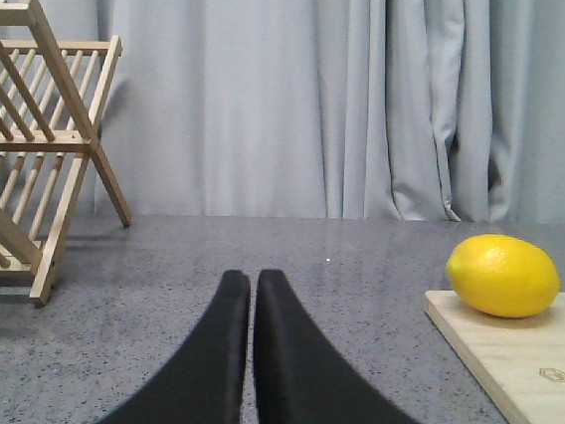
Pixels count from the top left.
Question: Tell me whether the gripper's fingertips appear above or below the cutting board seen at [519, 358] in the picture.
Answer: above

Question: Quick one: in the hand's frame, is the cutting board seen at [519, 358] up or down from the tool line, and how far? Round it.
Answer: down by 17cm

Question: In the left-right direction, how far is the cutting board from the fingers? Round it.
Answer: right by 18cm

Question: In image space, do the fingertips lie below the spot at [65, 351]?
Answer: no

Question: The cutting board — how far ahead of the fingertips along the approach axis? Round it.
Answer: about 17cm

